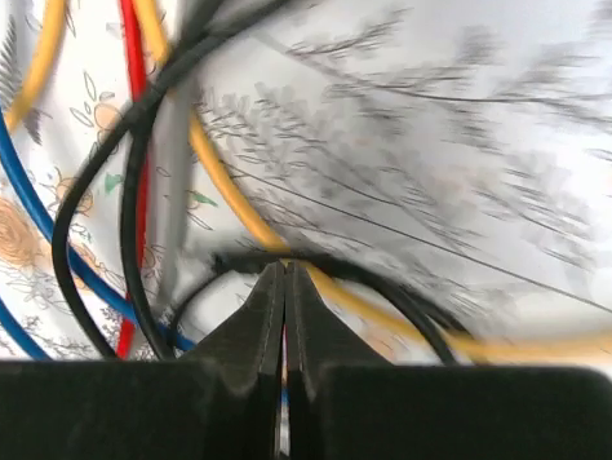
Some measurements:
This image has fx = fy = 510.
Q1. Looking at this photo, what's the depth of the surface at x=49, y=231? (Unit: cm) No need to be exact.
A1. That's 20 centimetres.

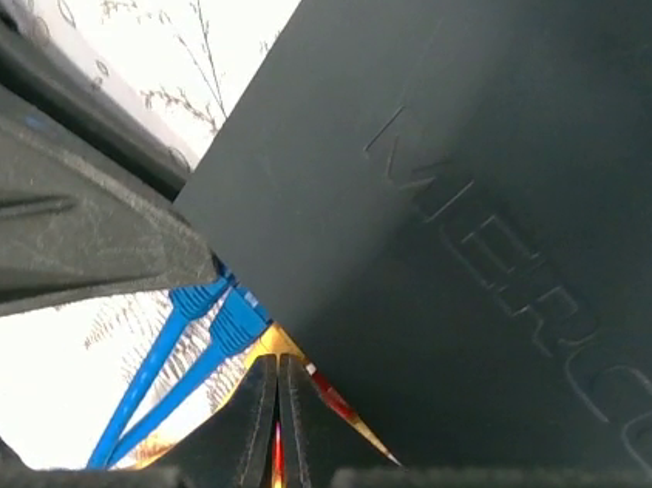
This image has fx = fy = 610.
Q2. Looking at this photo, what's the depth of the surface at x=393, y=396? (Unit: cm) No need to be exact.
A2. That's 12 centimetres.

